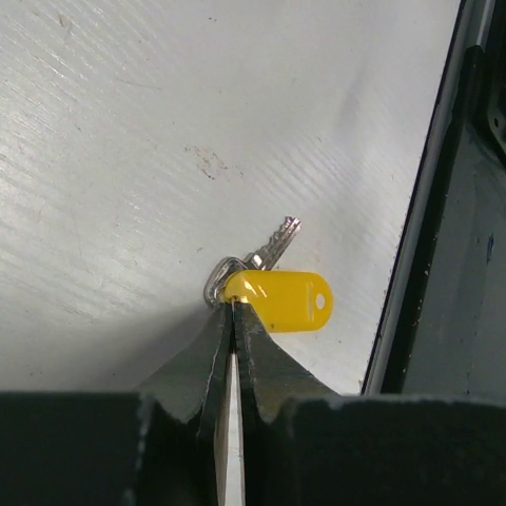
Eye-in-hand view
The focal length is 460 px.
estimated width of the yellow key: 21 millimeters
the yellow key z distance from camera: 163 millimeters
